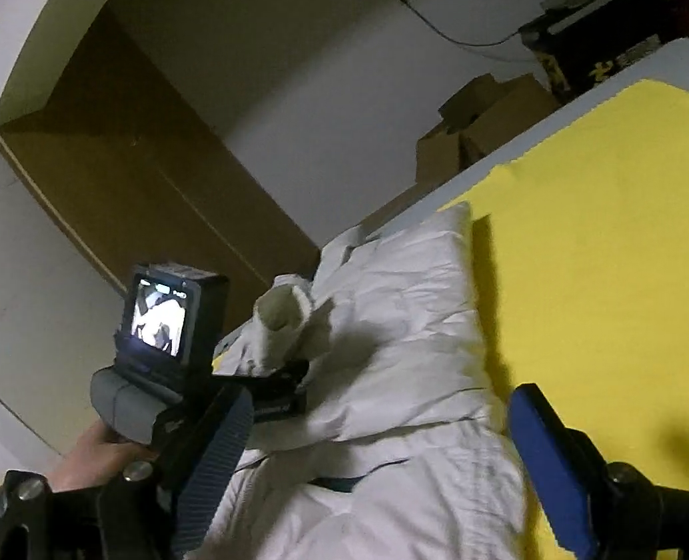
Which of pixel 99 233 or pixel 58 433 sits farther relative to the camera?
pixel 99 233

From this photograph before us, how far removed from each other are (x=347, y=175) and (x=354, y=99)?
42.7cm

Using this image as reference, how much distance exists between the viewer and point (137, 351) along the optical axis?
25.8cm

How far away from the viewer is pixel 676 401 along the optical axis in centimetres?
18.1

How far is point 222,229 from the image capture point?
1.786m

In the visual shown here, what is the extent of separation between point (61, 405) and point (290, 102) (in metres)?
1.734

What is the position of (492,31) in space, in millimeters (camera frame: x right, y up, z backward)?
(671, 1193, -1618)

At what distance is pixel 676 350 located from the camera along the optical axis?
0.666 feet

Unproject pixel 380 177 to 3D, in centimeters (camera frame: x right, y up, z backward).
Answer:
(18.9, 55.1, -216.4)

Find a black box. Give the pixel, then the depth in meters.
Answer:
(604, 35), 1.162 meters

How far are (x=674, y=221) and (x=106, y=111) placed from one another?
6.107 feet

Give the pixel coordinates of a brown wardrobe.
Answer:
(131, 162)

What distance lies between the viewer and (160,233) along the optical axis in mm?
1428

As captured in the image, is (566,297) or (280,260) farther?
(280,260)

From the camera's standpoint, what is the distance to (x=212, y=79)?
1.938 metres

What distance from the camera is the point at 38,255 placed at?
929mm

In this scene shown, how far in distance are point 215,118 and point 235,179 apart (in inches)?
14.93

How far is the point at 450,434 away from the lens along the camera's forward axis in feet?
0.830

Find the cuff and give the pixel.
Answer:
(284,312)

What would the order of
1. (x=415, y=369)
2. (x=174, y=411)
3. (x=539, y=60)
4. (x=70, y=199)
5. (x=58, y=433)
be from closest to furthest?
(x=174, y=411)
(x=415, y=369)
(x=58, y=433)
(x=70, y=199)
(x=539, y=60)
